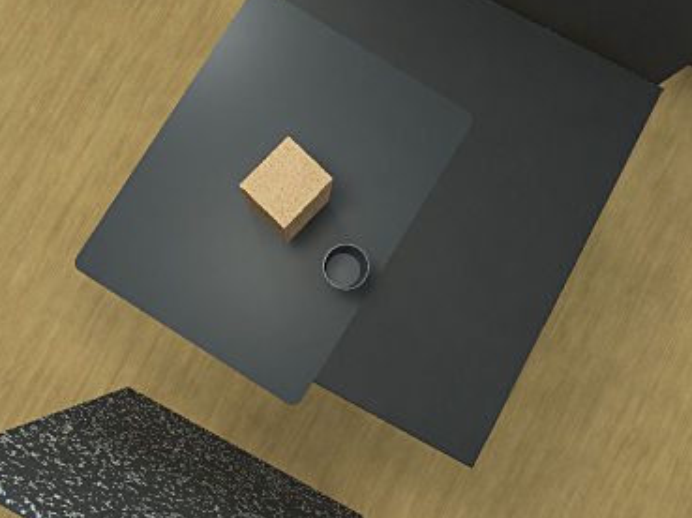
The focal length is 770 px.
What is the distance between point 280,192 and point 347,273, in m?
About 0.245 m.
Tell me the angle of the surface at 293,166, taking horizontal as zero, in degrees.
About 0 degrees.
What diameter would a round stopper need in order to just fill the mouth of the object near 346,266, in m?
About 0.066 m.
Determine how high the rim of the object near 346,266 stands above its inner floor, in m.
About 0.083 m.
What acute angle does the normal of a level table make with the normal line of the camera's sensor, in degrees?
About 6 degrees.
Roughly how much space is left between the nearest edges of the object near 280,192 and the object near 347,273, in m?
About 0.061 m.
